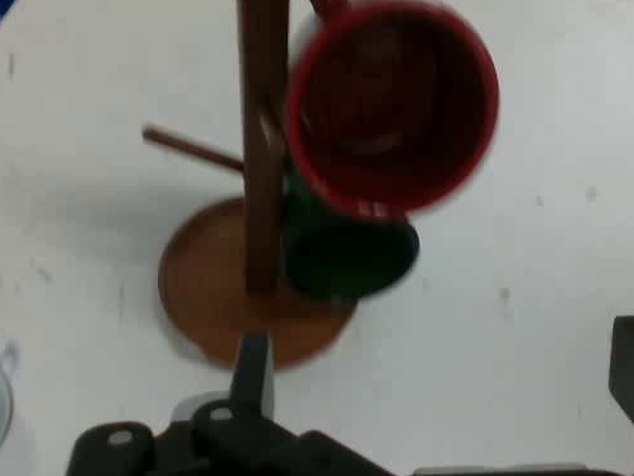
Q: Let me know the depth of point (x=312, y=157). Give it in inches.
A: 14.6 inches
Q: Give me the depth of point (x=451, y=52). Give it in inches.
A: 14.2 inches
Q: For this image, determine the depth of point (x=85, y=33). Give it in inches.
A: 27.7 inches
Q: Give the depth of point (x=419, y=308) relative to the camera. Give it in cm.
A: 56.9 centimeters
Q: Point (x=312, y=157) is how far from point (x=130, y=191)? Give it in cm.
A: 27.3 centimeters
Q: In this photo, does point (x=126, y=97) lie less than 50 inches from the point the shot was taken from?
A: Yep
